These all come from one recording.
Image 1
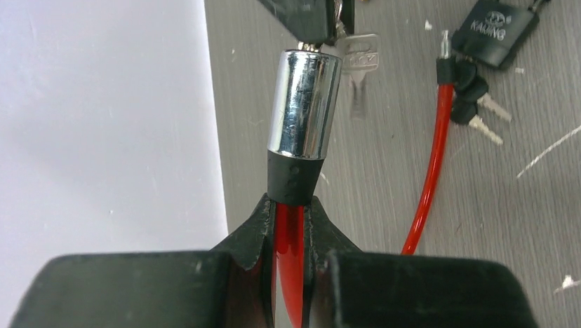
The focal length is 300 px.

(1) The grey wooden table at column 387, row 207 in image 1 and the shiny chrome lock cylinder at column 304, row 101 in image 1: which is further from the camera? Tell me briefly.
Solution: That would be the grey wooden table.
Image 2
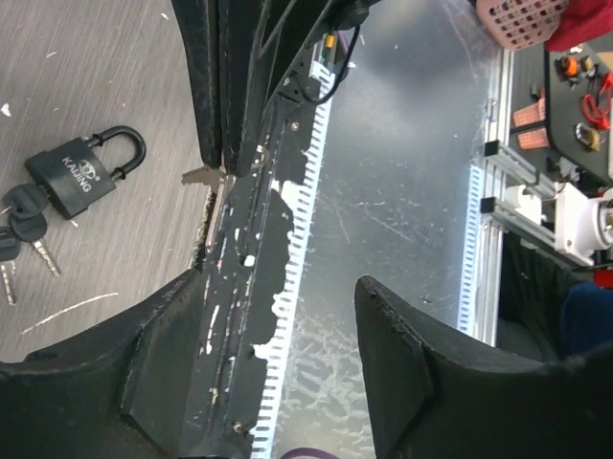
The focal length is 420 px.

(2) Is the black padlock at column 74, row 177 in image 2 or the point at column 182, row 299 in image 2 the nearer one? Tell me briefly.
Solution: Closer: the point at column 182, row 299 in image 2
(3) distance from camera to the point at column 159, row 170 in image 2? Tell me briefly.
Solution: 15.9 in, roughly.
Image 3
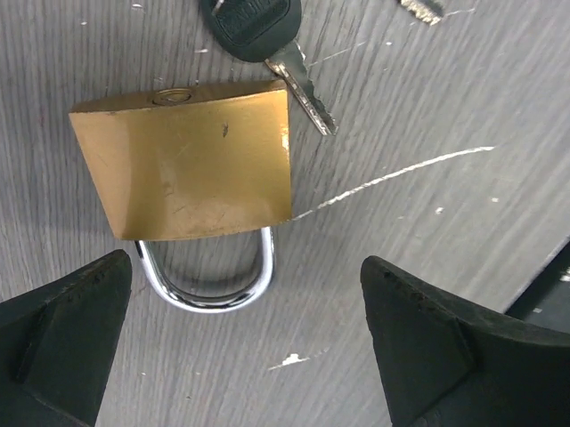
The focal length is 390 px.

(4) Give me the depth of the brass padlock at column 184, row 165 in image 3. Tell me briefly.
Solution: About 4.7 in from the camera.
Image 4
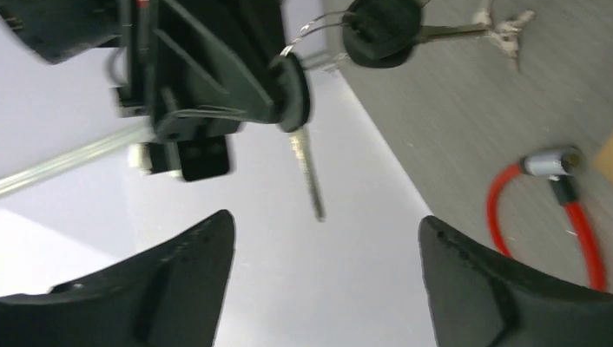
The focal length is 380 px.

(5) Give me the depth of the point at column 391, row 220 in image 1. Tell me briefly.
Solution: 15.1 in.
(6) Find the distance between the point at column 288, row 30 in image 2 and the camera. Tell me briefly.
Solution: It's 5.7 in away.
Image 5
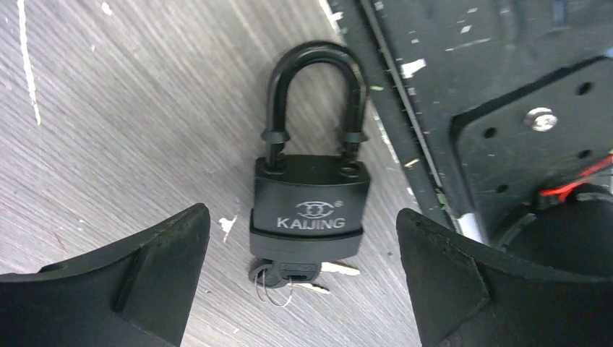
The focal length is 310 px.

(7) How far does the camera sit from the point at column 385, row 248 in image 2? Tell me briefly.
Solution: 23.6 in from the camera.
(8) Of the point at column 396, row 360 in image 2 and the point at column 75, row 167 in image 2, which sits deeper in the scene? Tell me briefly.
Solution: The point at column 75, row 167 in image 2, I'd say.
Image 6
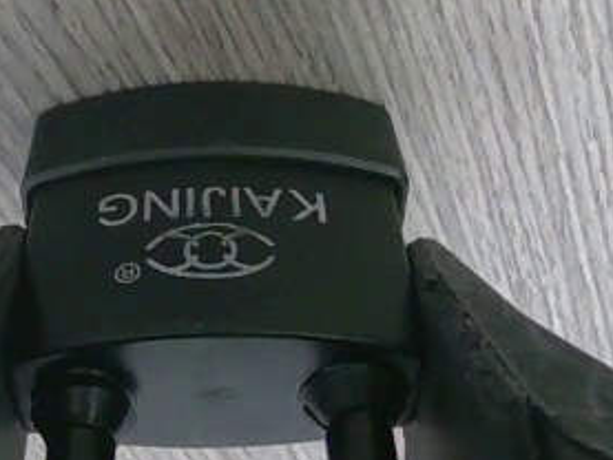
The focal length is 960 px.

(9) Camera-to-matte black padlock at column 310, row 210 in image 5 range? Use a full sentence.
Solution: The matte black padlock at column 310, row 210 in image 5 sits about 5.5 in away.
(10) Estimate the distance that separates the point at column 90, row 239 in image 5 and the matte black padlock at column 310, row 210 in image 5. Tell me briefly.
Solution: The distance is about 5.2 in.
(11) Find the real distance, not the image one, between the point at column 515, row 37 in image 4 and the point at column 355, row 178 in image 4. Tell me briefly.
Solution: I'd say 20.3 in.
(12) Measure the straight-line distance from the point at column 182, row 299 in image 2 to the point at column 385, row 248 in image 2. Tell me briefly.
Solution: Just about 19.9 in.
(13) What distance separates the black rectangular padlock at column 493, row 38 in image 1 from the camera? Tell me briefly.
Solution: Around 10.4 in.
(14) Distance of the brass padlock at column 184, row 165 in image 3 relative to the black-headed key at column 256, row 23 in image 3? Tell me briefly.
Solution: Close to 1.8 in.
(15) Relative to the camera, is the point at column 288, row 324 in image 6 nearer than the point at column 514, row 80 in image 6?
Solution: Yes
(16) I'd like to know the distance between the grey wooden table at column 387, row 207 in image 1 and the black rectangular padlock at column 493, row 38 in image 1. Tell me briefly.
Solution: I'd say 8.4 in.
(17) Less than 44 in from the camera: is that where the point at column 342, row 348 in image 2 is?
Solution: Yes
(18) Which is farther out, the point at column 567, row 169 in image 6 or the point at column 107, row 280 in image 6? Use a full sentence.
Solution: It would be the point at column 567, row 169 in image 6.
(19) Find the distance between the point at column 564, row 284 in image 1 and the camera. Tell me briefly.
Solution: I'd say 10.2 in.
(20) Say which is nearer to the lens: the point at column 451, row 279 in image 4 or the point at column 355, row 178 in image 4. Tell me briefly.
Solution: the point at column 451, row 279 in image 4
